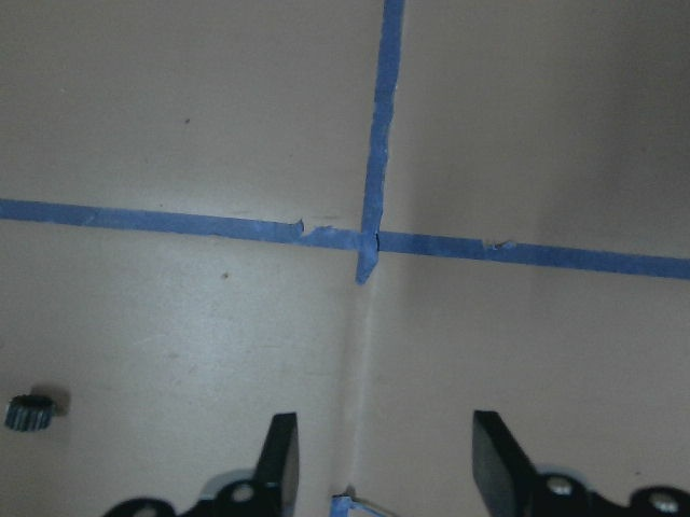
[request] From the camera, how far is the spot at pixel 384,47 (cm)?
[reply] 23.2 centimeters or so.
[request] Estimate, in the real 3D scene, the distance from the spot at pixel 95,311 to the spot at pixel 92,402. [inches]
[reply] Just about 2.0 inches.
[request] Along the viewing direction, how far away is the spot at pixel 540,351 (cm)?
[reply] About 25.4 centimeters from the camera.
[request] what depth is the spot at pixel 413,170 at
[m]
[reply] About 0.241 meters.
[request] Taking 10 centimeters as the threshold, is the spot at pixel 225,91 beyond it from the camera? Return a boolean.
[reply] True
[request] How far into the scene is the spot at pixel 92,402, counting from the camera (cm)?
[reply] 27.0 centimeters or so.
